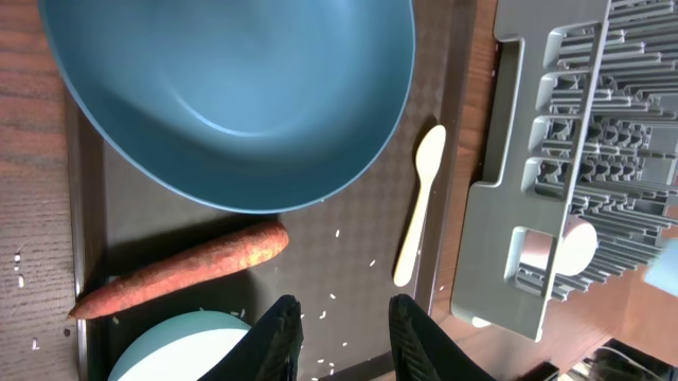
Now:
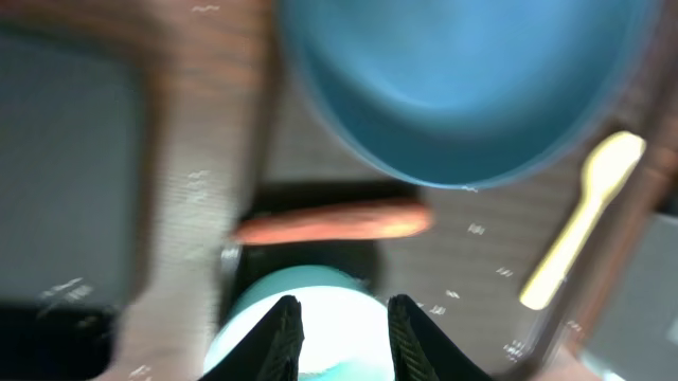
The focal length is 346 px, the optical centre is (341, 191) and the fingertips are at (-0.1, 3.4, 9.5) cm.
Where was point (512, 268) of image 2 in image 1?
[377, 257]
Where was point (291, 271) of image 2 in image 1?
[160, 328]
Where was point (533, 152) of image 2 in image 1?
[366, 159]
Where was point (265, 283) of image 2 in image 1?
[131, 350]
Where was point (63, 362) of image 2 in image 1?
out of view
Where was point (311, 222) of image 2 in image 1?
[168, 274]
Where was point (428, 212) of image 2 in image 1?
[285, 231]
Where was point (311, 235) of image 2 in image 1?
[172, 286]
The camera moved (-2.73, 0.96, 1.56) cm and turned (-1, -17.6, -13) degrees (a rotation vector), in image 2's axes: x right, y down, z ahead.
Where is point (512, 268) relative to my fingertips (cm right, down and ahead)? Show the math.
Same point in image 1: (377, 257)
Lens distortion: small
Corrected for the turn = (377, 257) rotated by (1, 17.6, 13) degrees = (473, 275)
Parallax in x = 473 - 512 = -39 px
Pixels from centre = 473 - 341 = 132 px
Depth = (focal length * move right - pixels from centre * move ahead) / parallax = (346 * (-2.73) - 132 * 1.56) / (-39) = (-944.58 - 205.92) / (-39) = -1150.5 / (-39) = 29.5 cm
Right of the camera: about 14.7 cm
Down from the camera: about 6.7 cm
From the fingertips = (right, down, depth) - fingertips = (14.7, 6.7, 29.5) - (-0.1, 3.4, 9.5) = (14.8, 3.3, 20.0) cm
If I closed now, would that point be between the fingertips? no
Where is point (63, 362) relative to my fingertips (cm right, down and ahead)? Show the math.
Same point in image 1: out of view, so can't triangulate
Estimated depth: about 19.8 cm
Right of the camera: about -16.2 cm
Down from the camera: about 10.0 cm
From the fingertips = (right, down, depth) - fingertips = (-16.2, 10.0, 19.8) - (-0.1, 3.4, 9.5) = (-16.1, 6.6, 10.3) cm
If I closed now, would that point be between the fingertips? no
